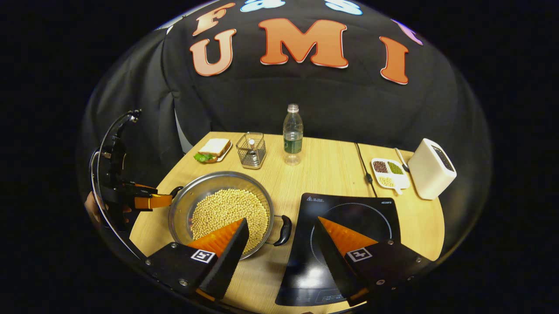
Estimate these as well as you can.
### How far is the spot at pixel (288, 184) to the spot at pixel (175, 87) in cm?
89.5 cm

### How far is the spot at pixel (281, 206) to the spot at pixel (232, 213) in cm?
11.8 cm

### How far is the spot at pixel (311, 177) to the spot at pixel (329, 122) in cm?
35.7 cm

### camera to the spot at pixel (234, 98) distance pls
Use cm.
59.3 cm

